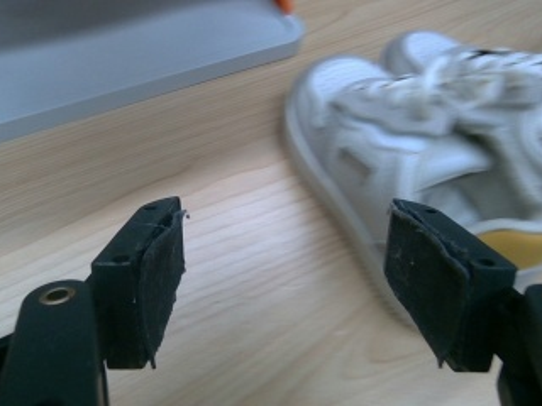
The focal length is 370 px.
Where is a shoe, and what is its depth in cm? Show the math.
Location: (378, 148)
Opposite edges: (340, 224), (484, 128)
Size in pixels = √((484 - 340)² + (224 - 128)²) = 173 px
True size ≈ 7.3 cm
Depth = focal length × true size / size in pixels = 370 × 7.3 / 173 = 15.6 cm
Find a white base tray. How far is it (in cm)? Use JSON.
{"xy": [44, 63], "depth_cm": 23.1}
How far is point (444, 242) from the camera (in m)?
0.079
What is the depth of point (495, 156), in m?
0.154
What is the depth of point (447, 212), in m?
0.164
